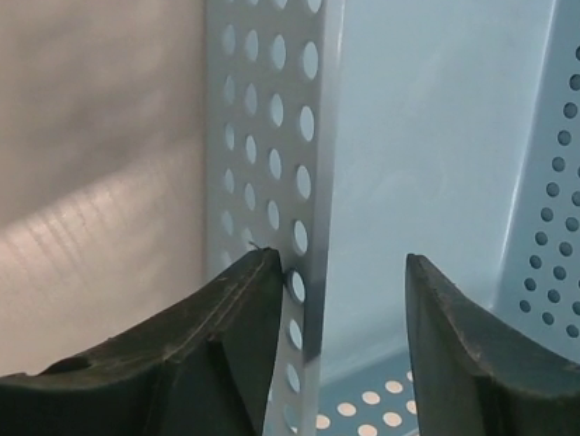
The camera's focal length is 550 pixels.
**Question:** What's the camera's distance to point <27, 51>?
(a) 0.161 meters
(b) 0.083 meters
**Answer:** a

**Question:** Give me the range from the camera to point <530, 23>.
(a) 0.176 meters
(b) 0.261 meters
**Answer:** b

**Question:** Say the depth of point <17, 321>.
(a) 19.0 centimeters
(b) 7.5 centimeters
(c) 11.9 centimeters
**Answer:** a

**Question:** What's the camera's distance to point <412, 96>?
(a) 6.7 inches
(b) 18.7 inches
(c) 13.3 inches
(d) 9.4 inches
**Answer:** d

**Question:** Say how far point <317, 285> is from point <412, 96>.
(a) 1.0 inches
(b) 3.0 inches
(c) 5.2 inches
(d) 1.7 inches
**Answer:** c

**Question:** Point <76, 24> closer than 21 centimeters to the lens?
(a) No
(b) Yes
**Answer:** b

